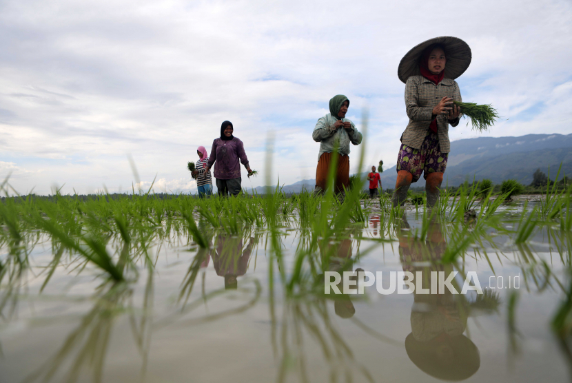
- Work out how long the wide-brimmed straw hat @ (451, 54) is. A rough figure will do.
- approximately 2 ft
